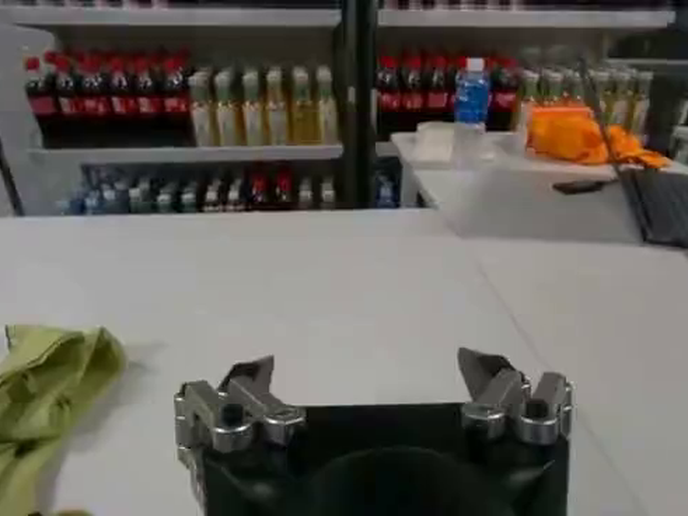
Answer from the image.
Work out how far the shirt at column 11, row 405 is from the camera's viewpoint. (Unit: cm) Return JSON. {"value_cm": 32.1}
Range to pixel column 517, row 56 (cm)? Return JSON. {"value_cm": 153.9}
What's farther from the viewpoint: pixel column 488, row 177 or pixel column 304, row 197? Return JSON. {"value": "pixel column 304, row 197"}
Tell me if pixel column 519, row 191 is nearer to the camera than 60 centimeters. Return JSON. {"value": false}
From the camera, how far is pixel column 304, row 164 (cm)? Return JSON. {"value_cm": 153.8}
